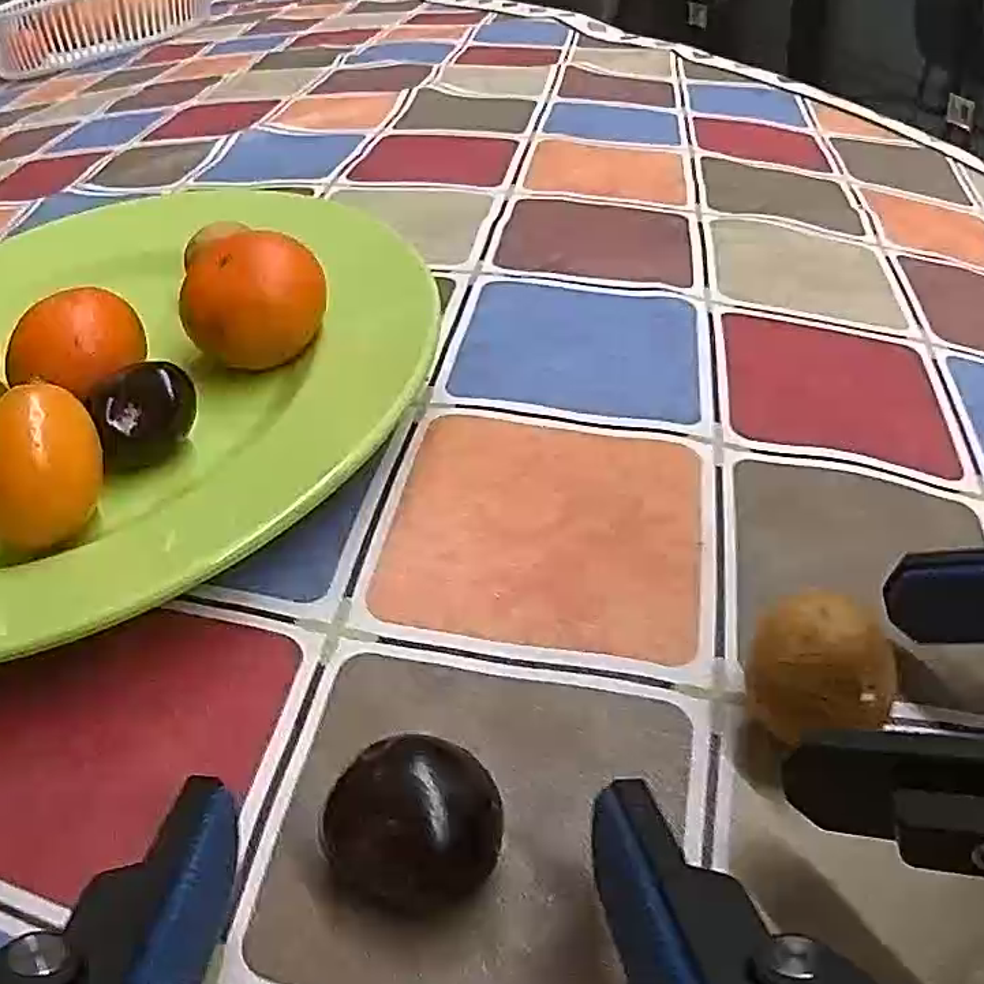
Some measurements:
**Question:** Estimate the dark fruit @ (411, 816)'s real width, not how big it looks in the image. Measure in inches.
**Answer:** 1.1

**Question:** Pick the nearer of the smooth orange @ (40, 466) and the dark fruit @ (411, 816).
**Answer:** dark fruit

